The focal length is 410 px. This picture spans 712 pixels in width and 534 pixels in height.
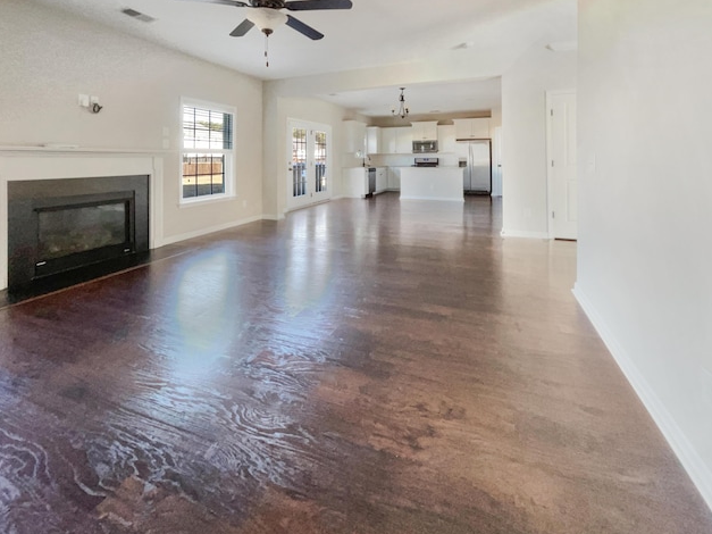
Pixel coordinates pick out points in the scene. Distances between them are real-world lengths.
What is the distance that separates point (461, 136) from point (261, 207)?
7701mm

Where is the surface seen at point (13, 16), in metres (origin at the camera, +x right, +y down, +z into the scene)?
(-3.03, -2.21, 3.66)

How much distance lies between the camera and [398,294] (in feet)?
11.4

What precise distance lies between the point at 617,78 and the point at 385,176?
41.0ft

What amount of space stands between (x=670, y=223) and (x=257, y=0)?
3064 millimetres

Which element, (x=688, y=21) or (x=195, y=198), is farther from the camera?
(x=195, y=198)

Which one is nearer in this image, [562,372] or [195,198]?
[562,372]

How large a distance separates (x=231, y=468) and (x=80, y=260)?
397cm

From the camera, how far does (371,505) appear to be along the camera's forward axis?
1303 mm

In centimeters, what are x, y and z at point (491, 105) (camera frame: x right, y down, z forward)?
(380, -455, 1163)

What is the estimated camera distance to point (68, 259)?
14.1 feet

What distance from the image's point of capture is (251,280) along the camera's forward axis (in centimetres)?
391

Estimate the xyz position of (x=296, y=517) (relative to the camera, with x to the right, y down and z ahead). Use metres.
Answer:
(-0.18, 0.76, 1.25)

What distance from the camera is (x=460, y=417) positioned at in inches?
69.7

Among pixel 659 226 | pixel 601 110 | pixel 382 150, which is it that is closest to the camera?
pixel 659 226

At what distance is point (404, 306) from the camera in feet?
10.4

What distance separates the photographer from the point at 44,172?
3894 mm

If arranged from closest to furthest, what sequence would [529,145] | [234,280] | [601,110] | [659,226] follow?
[659,226] → [601,110] → [234,280] → [529,145]

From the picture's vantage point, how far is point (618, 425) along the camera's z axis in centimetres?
170

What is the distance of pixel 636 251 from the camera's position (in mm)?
2014

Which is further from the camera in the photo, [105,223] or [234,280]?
[105,223]

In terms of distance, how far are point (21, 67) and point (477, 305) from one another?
4497mm

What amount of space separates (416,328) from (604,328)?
1.15 m
